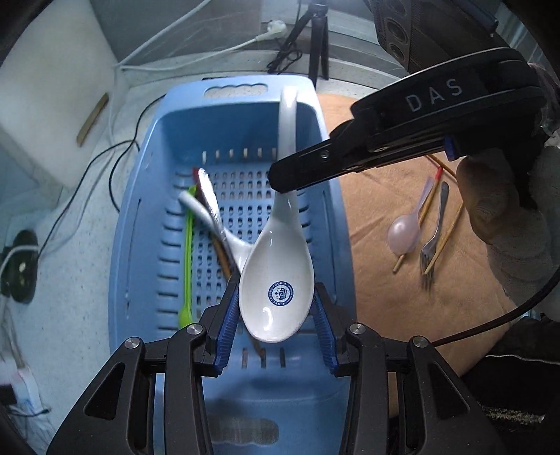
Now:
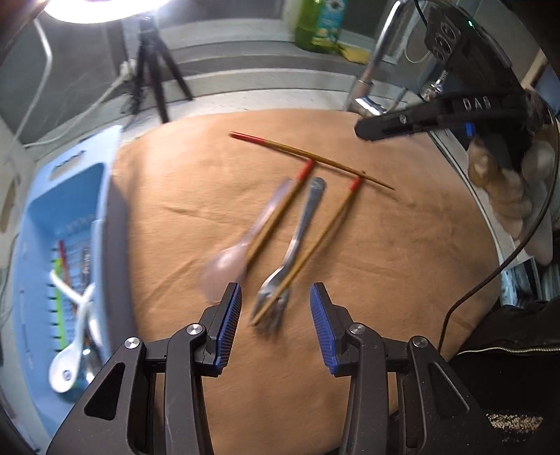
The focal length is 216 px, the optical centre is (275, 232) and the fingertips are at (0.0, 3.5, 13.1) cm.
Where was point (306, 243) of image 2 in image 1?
[443, 227]
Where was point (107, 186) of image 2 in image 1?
[323, 128]
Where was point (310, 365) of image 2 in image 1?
[442, 315]
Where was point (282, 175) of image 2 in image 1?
[426, 173]
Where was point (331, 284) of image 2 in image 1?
[454, 259]
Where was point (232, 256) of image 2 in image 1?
[409, 222]
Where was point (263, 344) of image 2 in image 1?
[424, 292]
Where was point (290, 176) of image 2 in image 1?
[431, 175]
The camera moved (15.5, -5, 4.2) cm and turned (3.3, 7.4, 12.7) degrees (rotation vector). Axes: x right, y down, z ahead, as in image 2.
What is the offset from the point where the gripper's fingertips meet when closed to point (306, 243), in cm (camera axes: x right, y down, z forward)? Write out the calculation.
In image 1: (443, 227)
Lens distortion: too large to triangulate
Estimated depth: about 20.7 cm
Right of the camera = (x - centre x) * depth / focal length = (306 - 275) * 20.7 / 216 = 3.0 cm
Down from the camera = (y - centre y) * depth / focal length = (243 - 232) * 20.7 / 216 = 1.1 cm
Offset = (right, down, depth) - fingertips = (3.0, 1.1, 20.7) - (0.0, 3.5, 13.1) = (3.0, -2.4, 7.6) cm
Would the fingertips close on that exact spot? no
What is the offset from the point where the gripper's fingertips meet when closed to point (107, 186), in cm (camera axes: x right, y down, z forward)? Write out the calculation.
In image 1: (323, 128)
Lens distortion: too large to triangulate
Estimated depth: about 15.2 cm
Right of the camera: about -15.7 cm
Down from the camera: about -4.3 cm
Offset = (right, down, depth) - fingertips = (-15.7, -4.3, 15.2) - (0.0, 3.5, 13.1) = (-15.7, -7.8, 2.1) cm
Would the fingertips close on that exact spot? no
